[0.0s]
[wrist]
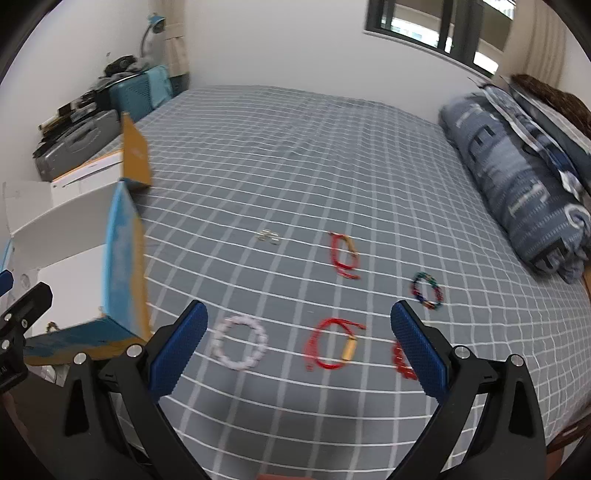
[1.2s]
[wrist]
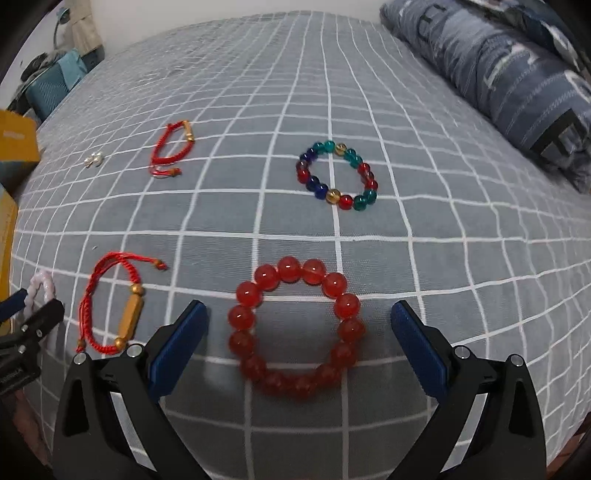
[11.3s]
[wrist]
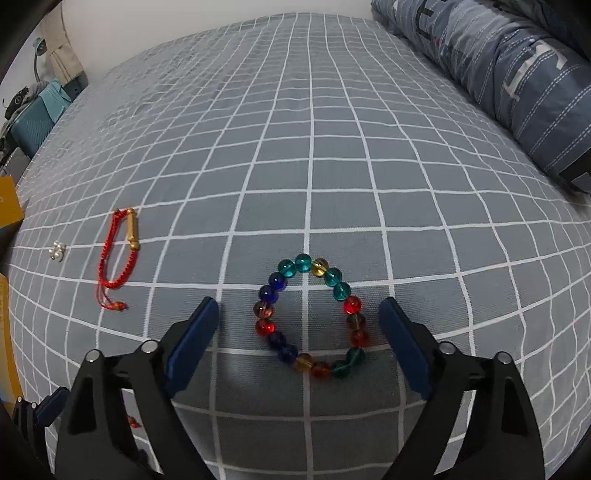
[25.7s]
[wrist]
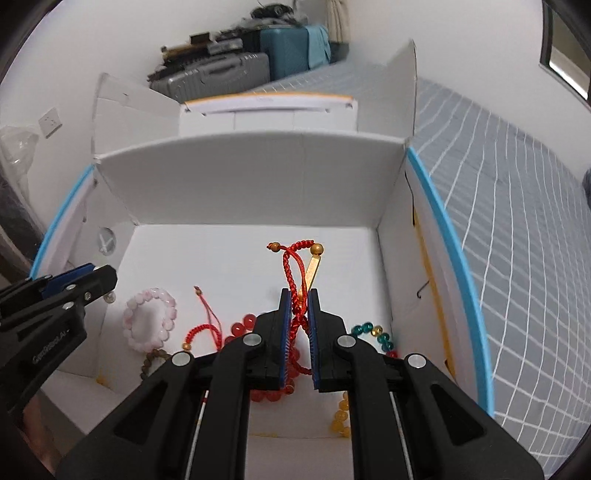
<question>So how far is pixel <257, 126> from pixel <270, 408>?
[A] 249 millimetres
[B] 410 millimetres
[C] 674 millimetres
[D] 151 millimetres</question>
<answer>[B]</answer>
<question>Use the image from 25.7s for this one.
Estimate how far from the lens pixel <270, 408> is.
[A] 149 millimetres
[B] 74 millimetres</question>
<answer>[A]</answer>
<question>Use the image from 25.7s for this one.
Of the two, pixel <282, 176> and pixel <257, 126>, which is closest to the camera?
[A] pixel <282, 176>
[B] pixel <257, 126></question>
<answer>[A]</answer>
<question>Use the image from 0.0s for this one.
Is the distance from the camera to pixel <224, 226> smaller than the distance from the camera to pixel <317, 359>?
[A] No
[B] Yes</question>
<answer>[A]</answer>
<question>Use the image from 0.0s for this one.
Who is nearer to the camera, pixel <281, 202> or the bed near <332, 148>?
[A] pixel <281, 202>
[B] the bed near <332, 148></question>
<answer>[A]</answer>
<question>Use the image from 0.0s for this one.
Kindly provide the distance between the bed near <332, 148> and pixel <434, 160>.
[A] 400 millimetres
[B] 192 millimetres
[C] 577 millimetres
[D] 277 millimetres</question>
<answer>[A]</answer>
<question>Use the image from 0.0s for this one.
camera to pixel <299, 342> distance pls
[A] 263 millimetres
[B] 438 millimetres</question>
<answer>[A]</answer>
